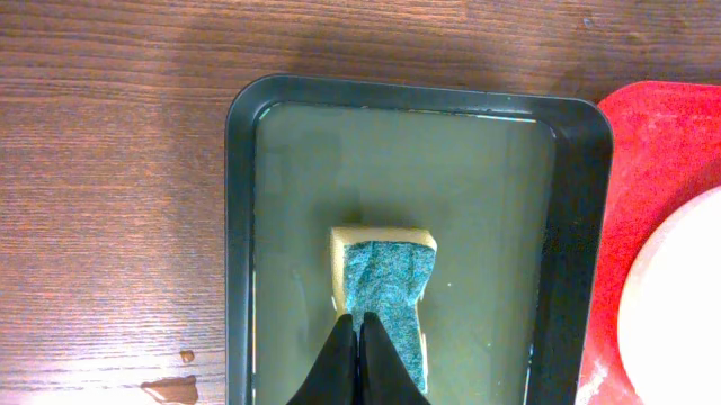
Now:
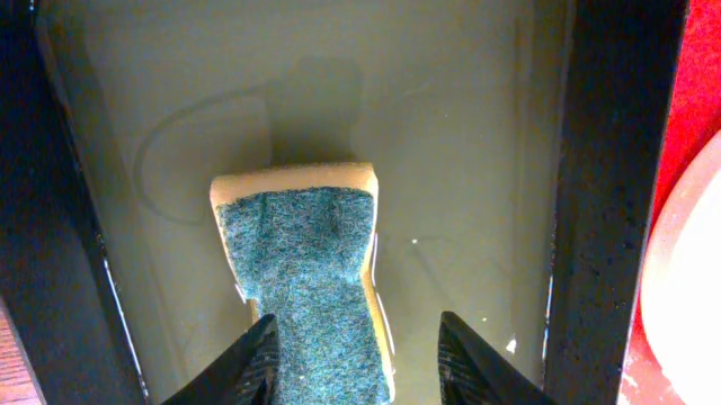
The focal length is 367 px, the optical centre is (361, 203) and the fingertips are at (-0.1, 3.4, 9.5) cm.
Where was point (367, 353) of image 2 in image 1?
[415, 354]
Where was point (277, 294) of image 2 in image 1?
[368, 305]
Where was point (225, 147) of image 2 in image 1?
[342, 209]
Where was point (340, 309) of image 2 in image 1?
[402, 321]
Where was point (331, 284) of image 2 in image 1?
[400, 303]
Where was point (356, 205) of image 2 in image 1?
[426, 254]
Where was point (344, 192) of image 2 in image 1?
[419, 246]
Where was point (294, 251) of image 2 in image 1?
[385, 278]
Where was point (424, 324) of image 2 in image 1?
[445, 344]
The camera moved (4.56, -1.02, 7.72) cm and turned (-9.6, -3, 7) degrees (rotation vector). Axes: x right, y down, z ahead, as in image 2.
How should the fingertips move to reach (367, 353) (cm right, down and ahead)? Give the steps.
In image 1: (415, 354)
Lens distortion: small
Corrected for the turn = (415, 354) rotated by (9.6, 3, -7) degrees = (445, 279)
Disparity in x = 445 - 367 = 78 px
Pixels from centre = 445 - 361 = 84 px
Depth = (focal length · move right - pixels from centre · move ahead) / disparity = (367 · 4.56 - 84 · 7.72) / 78 = (1673.52 - 648.48) / 78 = 1025.04 / 78 = 13.1 cm
Right of the camera = (x - centre x) · depth / focal length = (367 - 361) · 13.1 / 367 = 0.2 cm
Down from the camera = (y - centre y) · depth / focal length = (353 - 203) · 13.1 / 367 = 5.4 cm
Offset = (right, down, depth) - fingertips = (0.2, 5.4, 13.1) - (-0.1, 3.4, 9.5) = (0.3, 2.0, 3.6) cm
Between the fingers? no
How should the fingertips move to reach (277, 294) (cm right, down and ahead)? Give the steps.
In image 1: (368, 305)
Lens distortion: small
Corrected for the turn = (368, 305) rotated by (9.6, 3, -7) degrees = (395, 239)
Disparity in x = 395 - 277 = 118 px
Pixels from centre = 395 - 361 = 34 px
Depth = (focal length · move right - pixels from centre · move ahead) / disparity = (367 · 4.56 - 34 · 7.72) / 118 = (1673.52 - 262.48) / 118 = 1411.04 / 118 = 12.0 cm
Right of the camera = (x - centre x) · depth / focal length = (277 - 361) · 12.0 / 367 = -2.7 cm
Down from the camera = (y - centre y) · depth / focal length = (294 - 203) · 12.0 / 367 = 3.0 cm
Offset = (right, down, depth) - fingertips = (-2.7, 3.0, 12.0) - (-0.1, 3.4, 9.5) = (-2.6, -0.4, 2.5) cm
Between the fingers? no
